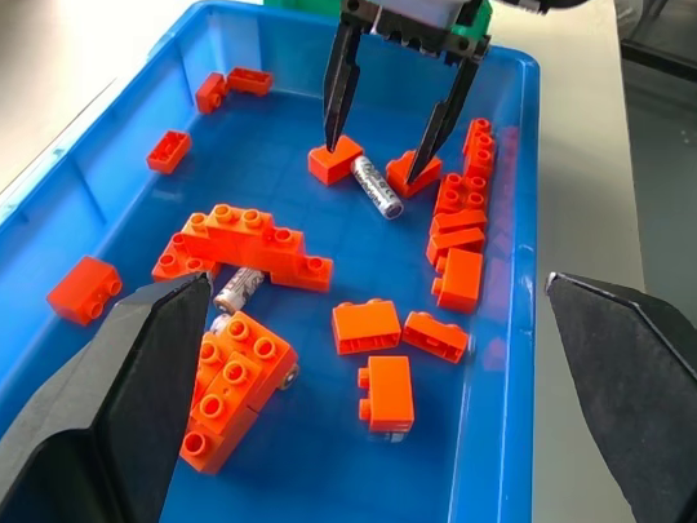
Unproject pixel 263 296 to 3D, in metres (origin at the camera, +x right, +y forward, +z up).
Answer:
(-0.042, 0.250, -0.017)

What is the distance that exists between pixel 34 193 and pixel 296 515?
0.171m

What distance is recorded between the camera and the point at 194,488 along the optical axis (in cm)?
19.5

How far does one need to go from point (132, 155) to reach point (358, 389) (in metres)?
0.175

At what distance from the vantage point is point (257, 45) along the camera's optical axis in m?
0.336

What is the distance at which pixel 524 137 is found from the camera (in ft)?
0.834

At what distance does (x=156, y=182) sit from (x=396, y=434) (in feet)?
0.637

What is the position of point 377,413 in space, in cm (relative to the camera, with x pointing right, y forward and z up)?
(1.1, 20.3, -6.1)

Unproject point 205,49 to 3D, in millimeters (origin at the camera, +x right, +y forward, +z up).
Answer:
(-94, 330, 139)

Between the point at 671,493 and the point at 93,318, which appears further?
the point at 93,318

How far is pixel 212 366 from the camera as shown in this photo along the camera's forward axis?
195 mm

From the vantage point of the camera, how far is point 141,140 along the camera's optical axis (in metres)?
0.280

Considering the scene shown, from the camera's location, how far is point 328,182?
298 mm

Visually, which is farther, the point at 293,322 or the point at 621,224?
the point at 621,224

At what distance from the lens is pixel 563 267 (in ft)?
0.893

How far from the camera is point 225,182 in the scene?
297 mm

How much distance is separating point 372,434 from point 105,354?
0.163 m

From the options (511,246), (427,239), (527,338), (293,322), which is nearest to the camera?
(527,338)

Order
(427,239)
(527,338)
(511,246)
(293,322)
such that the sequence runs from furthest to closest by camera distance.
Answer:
(427,239) > (293,322) > (511,246) > (527,338)

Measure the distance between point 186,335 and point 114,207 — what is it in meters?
0.209

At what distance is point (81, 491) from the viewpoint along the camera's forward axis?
0.195 ft

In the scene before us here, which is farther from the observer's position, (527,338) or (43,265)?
(43,265)

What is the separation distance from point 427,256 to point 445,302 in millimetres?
32
